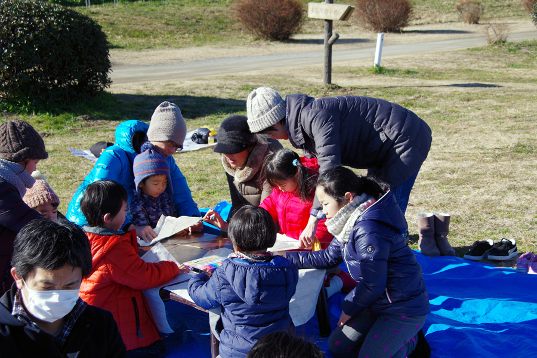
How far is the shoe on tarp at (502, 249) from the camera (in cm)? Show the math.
Endpoints: (488, 253), (518, 253)
True span ≈ 24.7 cm
Span in the image = 518 - 488 = 30 px
Focal length ≈ 440 px
Depth = focal length × true span / span in the image = 440 × 24.7 / 30 = 362.3 cm
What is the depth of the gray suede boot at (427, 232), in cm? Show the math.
Endpoints: (423, 212), (430, 257)
True span ≈ 39.4 cm
Span in the image = √((430 - 423)² + (257 - 212)²) = 46 px
Depth = focal length × true span / span in the image = 440 × 39.4 / 46 = 376.9 cm
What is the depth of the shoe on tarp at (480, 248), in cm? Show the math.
Endpoints: (463, 257), (493, 240)
True span ≈ 29.0 cm
Span in the image = √((493 - 463)² + (257 - 240)²) = 34 px
Depth = focal length × true span / span in the image = 440 × 29.0 / 34 = 375.3 cm
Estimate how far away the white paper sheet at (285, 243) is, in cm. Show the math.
Endpoints: (267, 249), (298, 245)
True span ≈ 19.6 cm
Span in the image = √((298 - 267)² + (249 - 245)²) = 31 px
Depth = focal length × true span / span in the image = 440 × 19.6 / 31 = 278.2 cm
